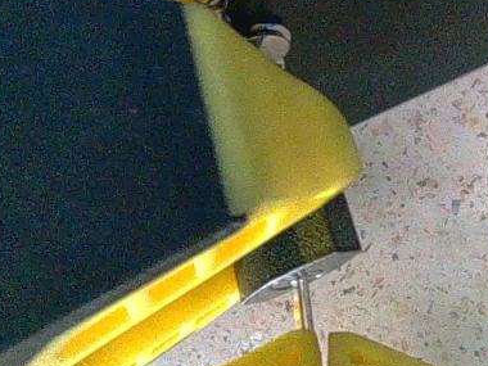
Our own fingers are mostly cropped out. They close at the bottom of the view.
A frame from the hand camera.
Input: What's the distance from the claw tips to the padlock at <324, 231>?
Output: 0.024 m, roughly.
